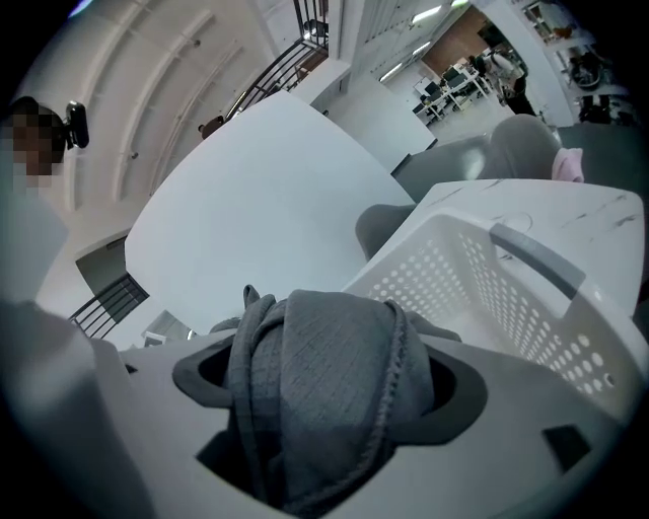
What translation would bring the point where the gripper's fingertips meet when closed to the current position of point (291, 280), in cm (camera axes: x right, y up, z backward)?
(-30.3, -16.8, -136.0)

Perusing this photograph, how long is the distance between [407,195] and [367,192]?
0.399m

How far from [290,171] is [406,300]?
133.9 cm

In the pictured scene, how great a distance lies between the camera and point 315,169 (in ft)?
3.952

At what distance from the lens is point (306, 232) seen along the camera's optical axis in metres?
1.347

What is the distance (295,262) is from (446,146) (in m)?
3.806

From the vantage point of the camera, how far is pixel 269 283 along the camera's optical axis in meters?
1.474

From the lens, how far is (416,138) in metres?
2.972

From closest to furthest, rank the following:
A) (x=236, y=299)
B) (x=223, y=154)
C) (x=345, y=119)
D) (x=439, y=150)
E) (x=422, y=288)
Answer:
(x=422, y=288), (x=223, y=154), (x=236, y=299), (x=439, y=150), (x=345, y=119)

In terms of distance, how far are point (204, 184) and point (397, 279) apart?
1.783 m

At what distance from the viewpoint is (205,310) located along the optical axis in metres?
1.568

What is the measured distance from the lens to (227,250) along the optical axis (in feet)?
4.536

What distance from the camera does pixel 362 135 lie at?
10.191 ft

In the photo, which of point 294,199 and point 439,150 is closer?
point 294,199

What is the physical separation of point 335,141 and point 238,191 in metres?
0.967

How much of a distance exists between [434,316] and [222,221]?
5.420 feet

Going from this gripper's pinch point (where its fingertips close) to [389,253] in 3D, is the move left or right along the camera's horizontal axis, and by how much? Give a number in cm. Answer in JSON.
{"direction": "right", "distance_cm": 9.2}

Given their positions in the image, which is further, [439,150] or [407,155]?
[407,155]

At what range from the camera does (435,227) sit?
15.6 centimetres

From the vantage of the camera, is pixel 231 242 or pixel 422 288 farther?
pixel 231 242

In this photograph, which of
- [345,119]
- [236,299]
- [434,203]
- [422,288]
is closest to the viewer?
[422,288]

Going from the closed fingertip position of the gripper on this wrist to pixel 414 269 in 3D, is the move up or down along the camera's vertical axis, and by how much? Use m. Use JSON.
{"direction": "up", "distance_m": 0.037}

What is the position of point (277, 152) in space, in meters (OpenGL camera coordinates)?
(-0.400, 0.919, -1.155)

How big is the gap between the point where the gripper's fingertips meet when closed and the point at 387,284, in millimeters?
145

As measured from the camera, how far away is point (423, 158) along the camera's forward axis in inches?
106.18

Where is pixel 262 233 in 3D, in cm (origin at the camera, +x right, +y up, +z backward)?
(-56.1, 22.1, -134.3)

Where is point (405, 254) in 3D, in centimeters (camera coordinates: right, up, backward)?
(10.5, 0.4, -18.4)
